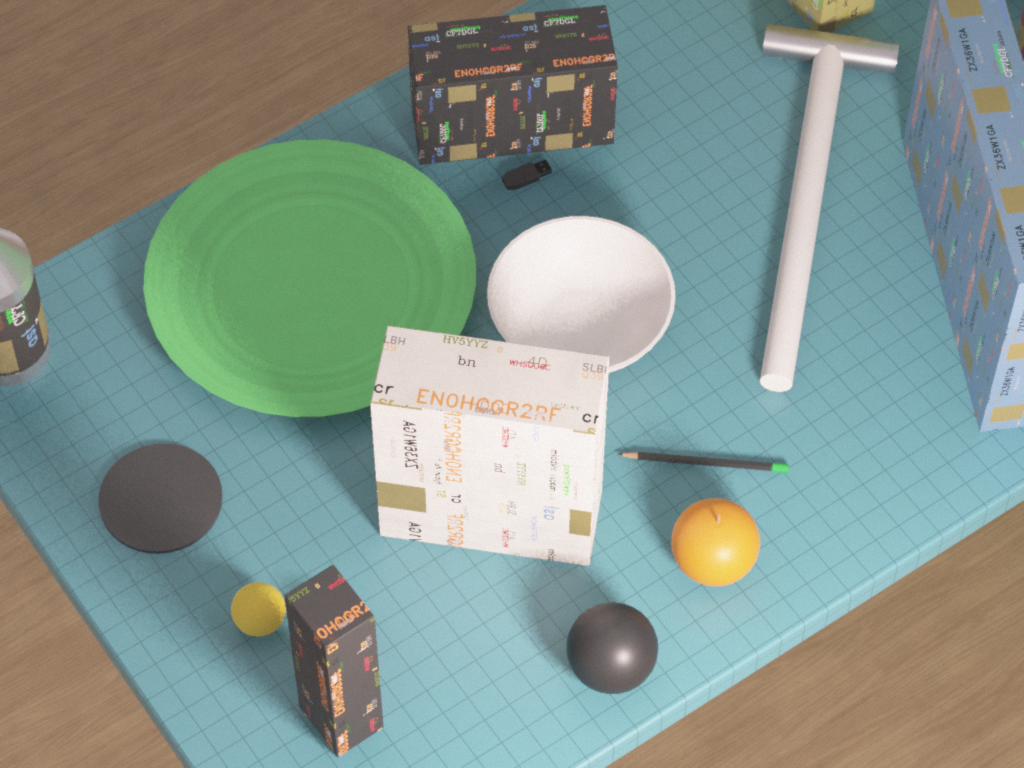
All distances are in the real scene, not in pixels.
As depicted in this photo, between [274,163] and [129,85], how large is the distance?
1290 mm

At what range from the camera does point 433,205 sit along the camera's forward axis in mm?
2394

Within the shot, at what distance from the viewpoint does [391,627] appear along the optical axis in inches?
87.32

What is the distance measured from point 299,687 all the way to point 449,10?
5.642 feet

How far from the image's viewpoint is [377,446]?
7.031ft

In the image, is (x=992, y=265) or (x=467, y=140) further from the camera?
(x=467, y=140)

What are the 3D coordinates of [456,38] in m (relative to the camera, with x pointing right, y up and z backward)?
(-0.044, 0.273, -2.373)

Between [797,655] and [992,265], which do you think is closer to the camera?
[992,265]

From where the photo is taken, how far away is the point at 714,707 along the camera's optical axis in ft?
10.59

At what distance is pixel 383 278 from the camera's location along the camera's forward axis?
237.4 centimetres

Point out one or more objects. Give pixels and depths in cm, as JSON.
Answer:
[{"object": "box", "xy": [335, 660], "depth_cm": 203.6}]

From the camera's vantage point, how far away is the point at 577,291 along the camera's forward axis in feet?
7.77

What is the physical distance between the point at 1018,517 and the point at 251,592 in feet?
4.55

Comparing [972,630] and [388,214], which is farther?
[972,630]

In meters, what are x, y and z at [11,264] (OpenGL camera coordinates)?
(-0.371, 0.089, -2.225)

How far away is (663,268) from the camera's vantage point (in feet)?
7.66

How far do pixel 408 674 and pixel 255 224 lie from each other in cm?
41.7

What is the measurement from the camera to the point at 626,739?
2.17 metres
